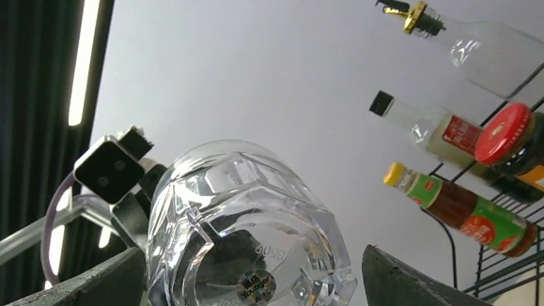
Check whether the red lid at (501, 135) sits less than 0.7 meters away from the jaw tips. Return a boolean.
True
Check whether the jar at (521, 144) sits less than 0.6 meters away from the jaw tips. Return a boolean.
True
